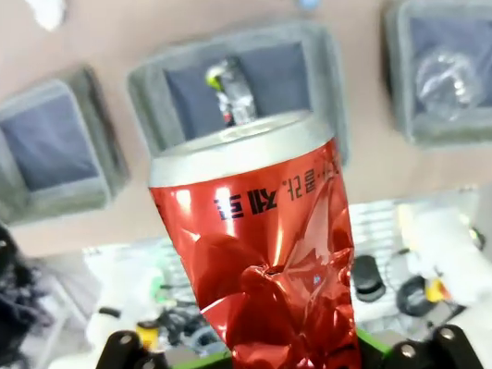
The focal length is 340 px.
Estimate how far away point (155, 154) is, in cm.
47.4
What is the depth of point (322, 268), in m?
0.099
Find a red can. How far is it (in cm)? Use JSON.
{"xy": [249, 196], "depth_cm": 8.3}
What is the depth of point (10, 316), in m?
2.173
